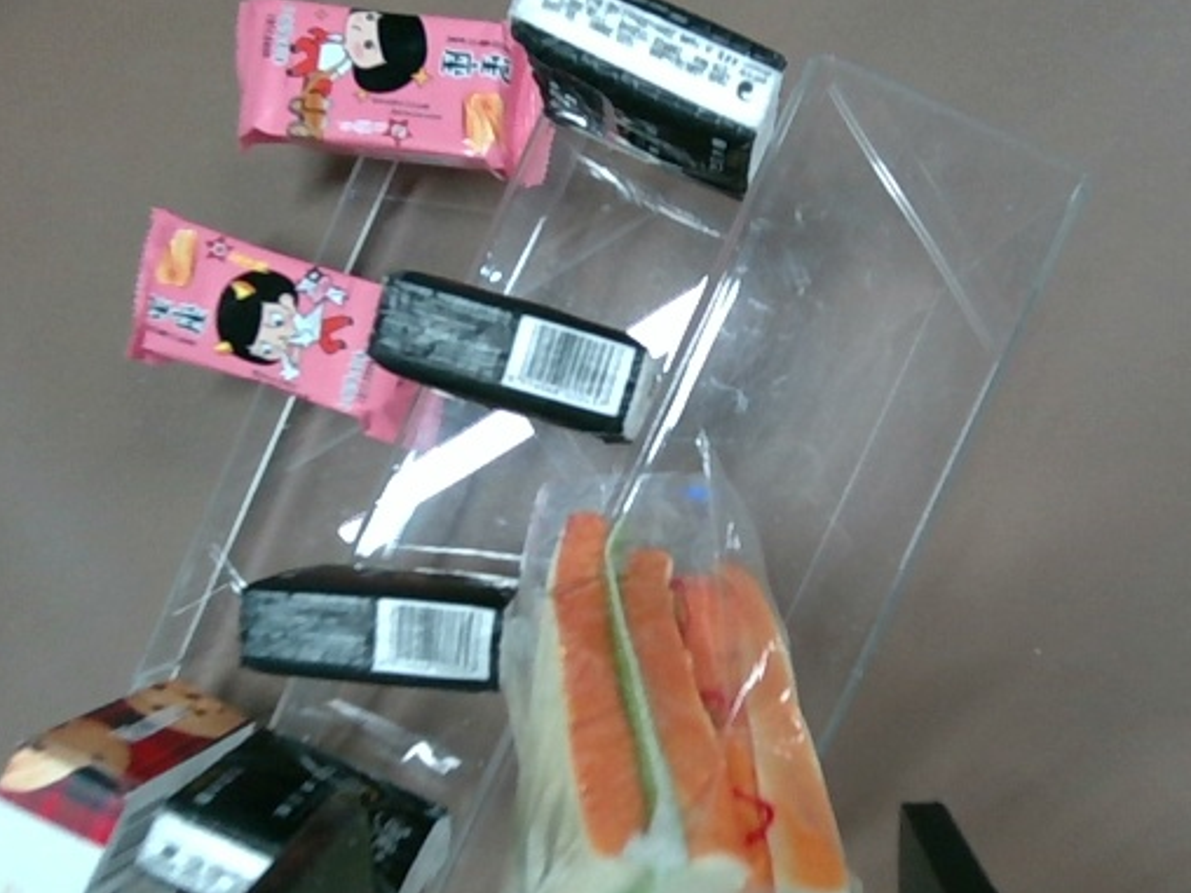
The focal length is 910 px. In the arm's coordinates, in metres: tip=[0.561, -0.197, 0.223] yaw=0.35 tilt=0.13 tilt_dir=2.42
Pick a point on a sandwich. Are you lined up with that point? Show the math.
Sandwich: pixel (671, 760)
Spot straight below the gripper: (642, 813)
Gap right in the image ≈ 0.005 m
Gap up in the image ≈ 0.012 m
Image right, in the arm's axes = (cos(yaw), sin(yaw)) = (cos(0.35), sin(0.35)) = (0.939, 0.343)
Image up, in the arm's axes = (-sin(yaw), cos(yaw)) = (-0.343, 0.939)
Move = gap right × image right + gap up × image up = 0.005 × (0.939, 0.343) + 0.012 × (-0.343, 0.939) = (0.001, 0.013) m
Target = tip + move = (0.561, -0.197) + (0.001, 0.013) = (0.562, -0.184) m
Distance to move = √(0.001² + 0.013²) = 0.013 m
Lined up (within 0.02 m)? 0.013 < 0.02, so yes
